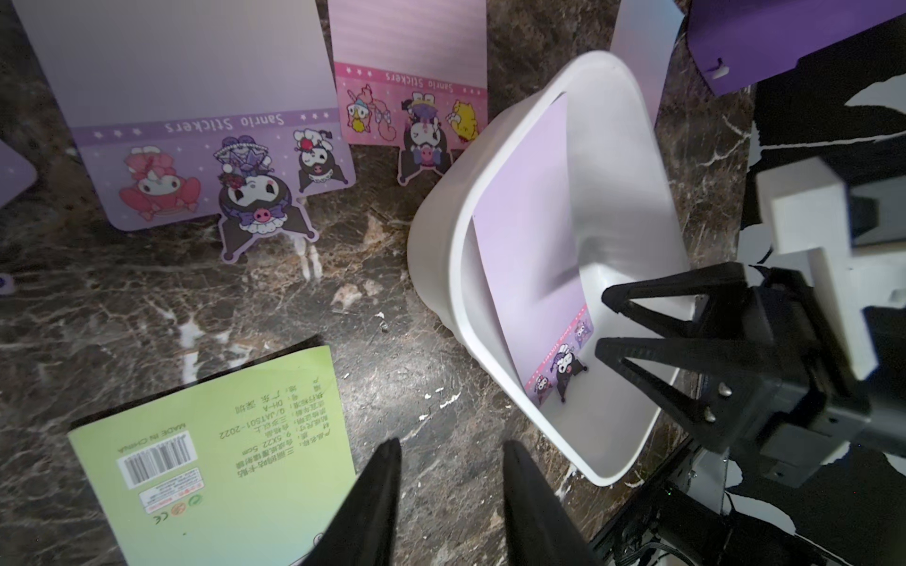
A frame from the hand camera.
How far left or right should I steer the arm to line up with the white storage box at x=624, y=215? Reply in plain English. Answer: Relative to the jaws, the side-to-side position of the white storage box at x=624, y=215 is 133 mm right.
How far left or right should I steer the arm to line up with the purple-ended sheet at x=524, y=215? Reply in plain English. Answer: Relative to the jaws, the side-to-side position of the purple-ended sheet at x=524, y=215 is 50 mm right.
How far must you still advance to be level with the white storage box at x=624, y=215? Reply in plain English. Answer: Moving straight along its axis, the tool tip reaches the level of the white storage box at x=624, y=215 after 166 mm.
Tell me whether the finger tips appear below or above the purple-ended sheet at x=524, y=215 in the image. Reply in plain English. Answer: The finger tips appear below the purple-ended sheet at x=524, y=215 in the image.
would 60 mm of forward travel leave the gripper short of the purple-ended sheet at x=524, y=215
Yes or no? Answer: yes
